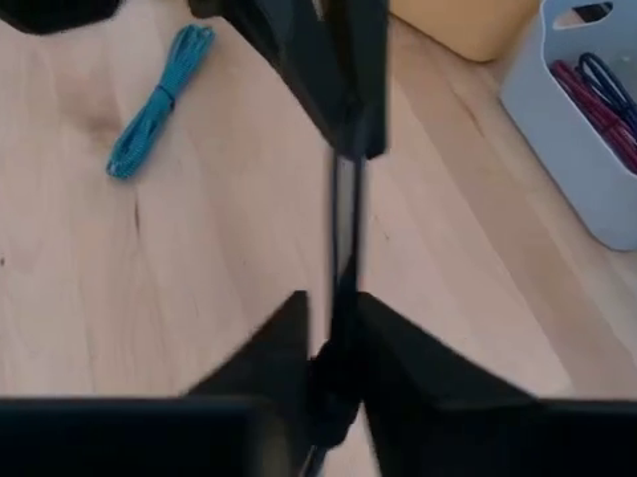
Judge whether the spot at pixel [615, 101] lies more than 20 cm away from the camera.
yes
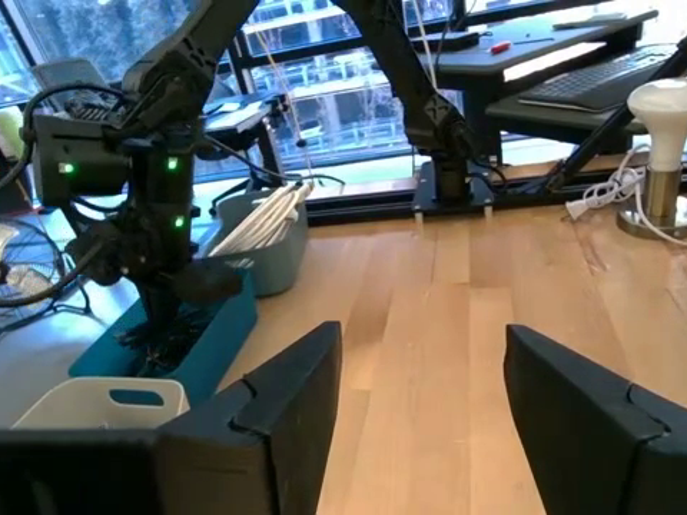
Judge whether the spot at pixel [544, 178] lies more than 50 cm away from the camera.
yes
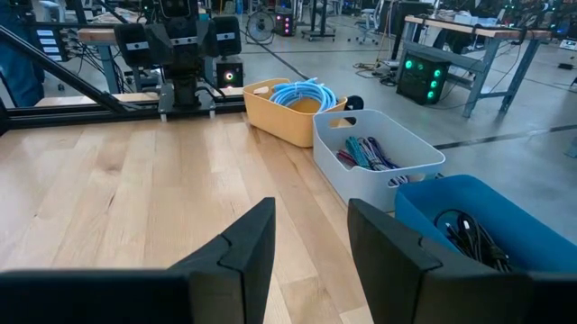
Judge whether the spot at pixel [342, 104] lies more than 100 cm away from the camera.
no
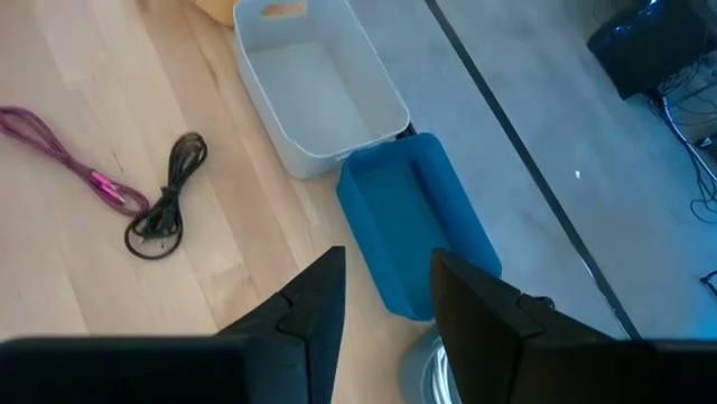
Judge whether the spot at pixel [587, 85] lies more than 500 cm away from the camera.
no
